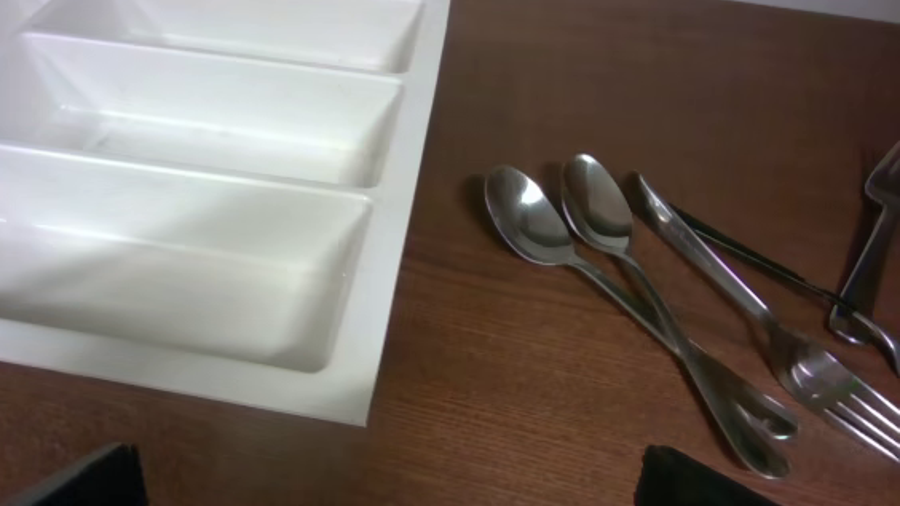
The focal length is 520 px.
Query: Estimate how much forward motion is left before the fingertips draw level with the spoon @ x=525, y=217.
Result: 20.4 centimetres.
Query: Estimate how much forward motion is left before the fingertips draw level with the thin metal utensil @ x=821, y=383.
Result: 13.4 centimetres.
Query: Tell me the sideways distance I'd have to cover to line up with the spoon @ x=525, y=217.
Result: Right: 7.7 centimetres.
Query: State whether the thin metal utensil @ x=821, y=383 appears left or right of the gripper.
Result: Right.
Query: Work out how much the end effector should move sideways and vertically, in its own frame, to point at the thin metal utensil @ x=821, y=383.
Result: Right: 21.0 centimetres, then down: 7.7 centimetres.
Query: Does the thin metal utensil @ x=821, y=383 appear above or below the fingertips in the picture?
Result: Above.
